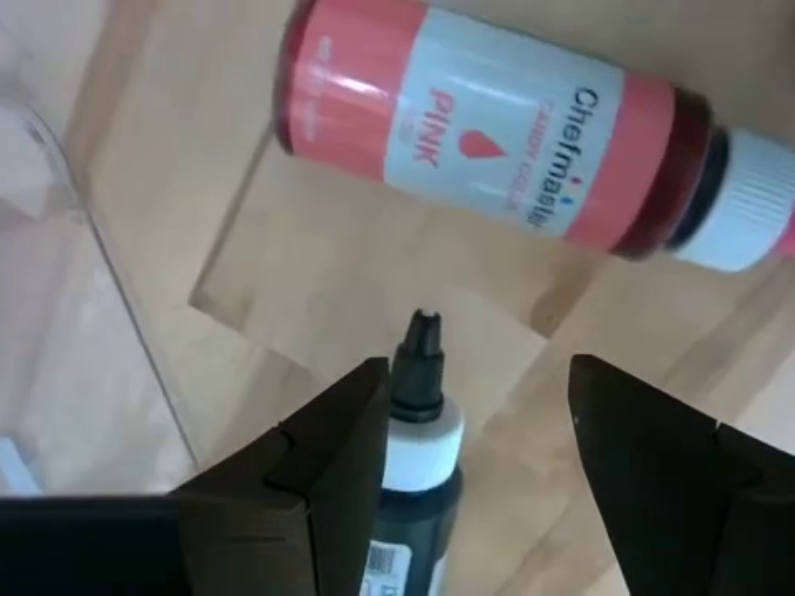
Is the black-tipped bottle near 409,472 to the right of the parallel jaws? No.
Which way in the image, up or down, should the robot move the black-tipped bottle near 409,472 to put it at the pink food-colouring bottle near 552,153? up
From the camera's view, to reach the pink food-colouring bottle near 552,153, which way must the black-tipped bottle near 409,472 travel horizontally? right
